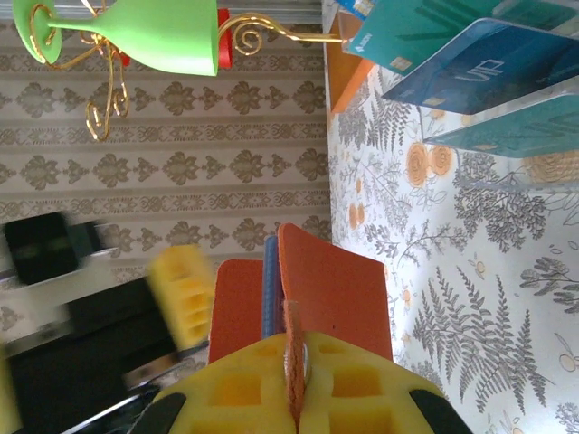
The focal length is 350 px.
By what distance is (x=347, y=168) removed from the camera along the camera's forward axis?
1.775 ft

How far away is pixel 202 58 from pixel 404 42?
9.26 inches

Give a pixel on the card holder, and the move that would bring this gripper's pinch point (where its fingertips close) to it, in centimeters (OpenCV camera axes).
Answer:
(336, 291), offset (1.5, -0.9, 3.5)

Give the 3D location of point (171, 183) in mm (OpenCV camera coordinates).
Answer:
(-245, -68, 716)

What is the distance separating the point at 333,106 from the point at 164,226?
41.4 cm

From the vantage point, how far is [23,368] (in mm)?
184

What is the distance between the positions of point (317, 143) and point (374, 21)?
60.1 cm

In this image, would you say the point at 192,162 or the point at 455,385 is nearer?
the point at 455,385

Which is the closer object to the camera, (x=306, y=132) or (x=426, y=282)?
(x=426, y=282)

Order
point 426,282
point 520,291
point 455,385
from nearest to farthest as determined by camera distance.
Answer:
1. point 520,291
2. point 455,385
3. point 426,282

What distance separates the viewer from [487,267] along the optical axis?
0.740ft

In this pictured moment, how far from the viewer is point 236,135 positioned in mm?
729

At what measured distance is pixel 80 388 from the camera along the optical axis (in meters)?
0.185

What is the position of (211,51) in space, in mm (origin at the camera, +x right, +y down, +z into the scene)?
(-76, -154, 328)

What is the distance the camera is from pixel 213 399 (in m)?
0.064

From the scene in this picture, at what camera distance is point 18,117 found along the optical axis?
2.238 feet

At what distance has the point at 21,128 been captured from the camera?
2.241 ft

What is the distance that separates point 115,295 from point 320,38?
391mm
